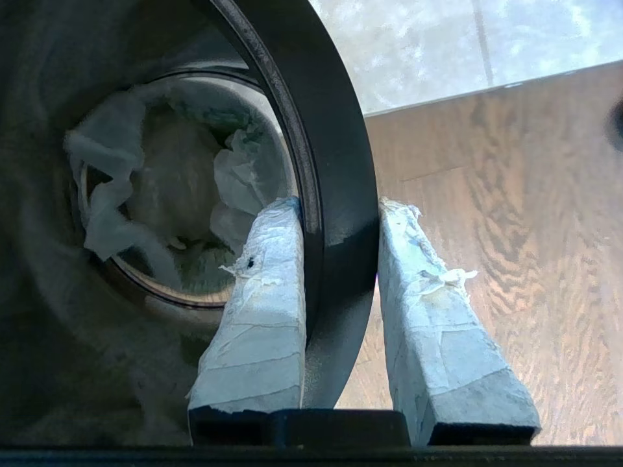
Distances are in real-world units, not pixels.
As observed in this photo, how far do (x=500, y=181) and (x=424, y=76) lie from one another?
24.7 cm

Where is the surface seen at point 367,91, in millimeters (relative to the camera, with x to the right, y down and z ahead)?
(101, -260, 774)

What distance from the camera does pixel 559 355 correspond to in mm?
864

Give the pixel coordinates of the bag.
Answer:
(171, 188)

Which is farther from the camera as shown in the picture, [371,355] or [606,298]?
[606,298]

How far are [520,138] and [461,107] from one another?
0.133 meters

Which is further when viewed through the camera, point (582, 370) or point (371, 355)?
point (582, 370)

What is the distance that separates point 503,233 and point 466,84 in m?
0.298

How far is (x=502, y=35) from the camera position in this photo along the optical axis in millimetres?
843

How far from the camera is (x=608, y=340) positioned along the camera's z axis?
886 mm

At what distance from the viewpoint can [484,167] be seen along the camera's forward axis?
810mm

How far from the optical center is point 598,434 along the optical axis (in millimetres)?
893

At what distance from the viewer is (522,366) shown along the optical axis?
82.7 centimetres

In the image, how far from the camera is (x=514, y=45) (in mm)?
854

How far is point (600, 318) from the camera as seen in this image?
877mm

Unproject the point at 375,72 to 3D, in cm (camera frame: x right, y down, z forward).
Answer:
(11.6, -29.5, 77.7)

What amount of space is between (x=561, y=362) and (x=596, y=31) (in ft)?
2.253
